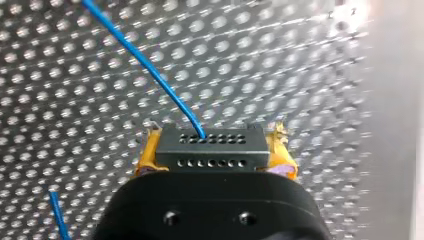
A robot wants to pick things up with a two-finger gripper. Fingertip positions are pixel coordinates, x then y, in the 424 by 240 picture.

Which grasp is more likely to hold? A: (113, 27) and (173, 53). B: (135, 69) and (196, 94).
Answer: B

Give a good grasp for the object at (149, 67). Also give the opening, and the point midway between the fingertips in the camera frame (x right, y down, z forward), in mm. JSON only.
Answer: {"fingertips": [[154, 50], [164, 109]], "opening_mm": 51, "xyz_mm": [-44, -36, 255]}

